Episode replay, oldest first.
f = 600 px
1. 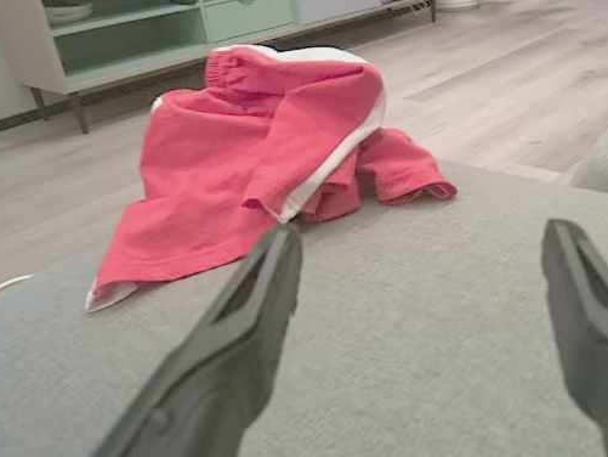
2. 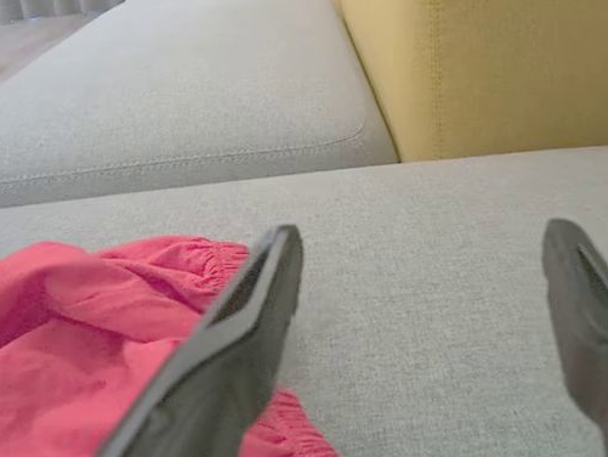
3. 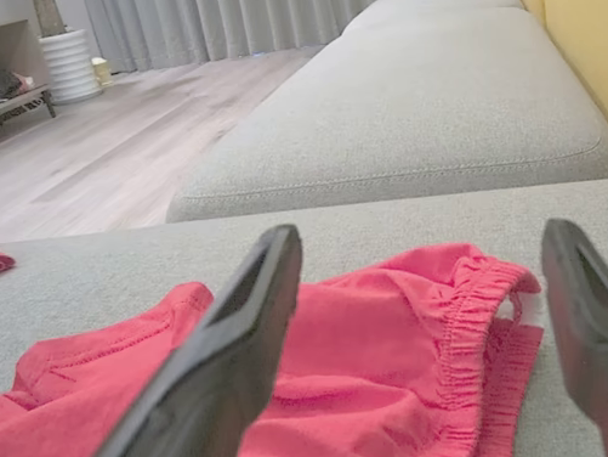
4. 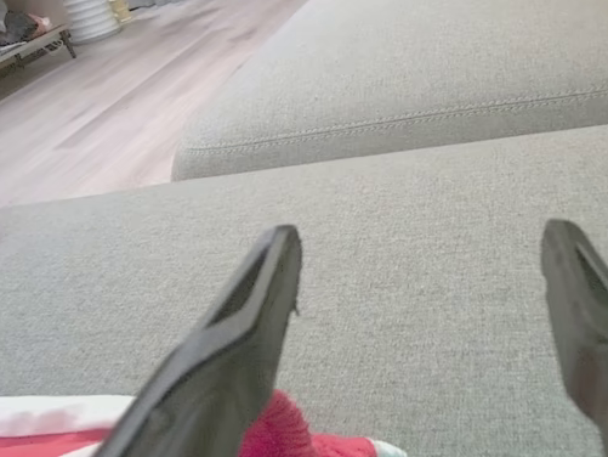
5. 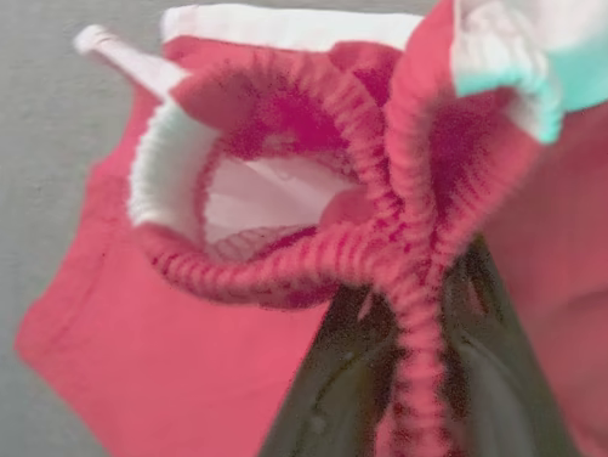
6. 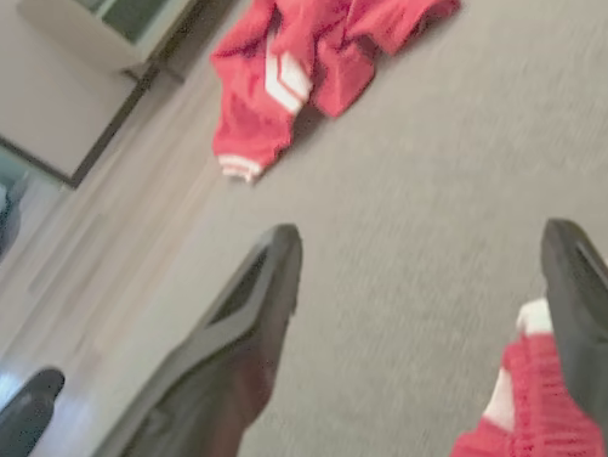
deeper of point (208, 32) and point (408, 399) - point (208, 32)
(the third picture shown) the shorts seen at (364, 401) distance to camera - 0.24 m
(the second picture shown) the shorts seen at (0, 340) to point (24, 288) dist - 0.02 m
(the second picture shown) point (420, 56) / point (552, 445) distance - 0.44 m
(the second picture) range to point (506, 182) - 0.43 m
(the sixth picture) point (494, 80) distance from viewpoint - 0.30 m
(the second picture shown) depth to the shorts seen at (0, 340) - 0.27 m
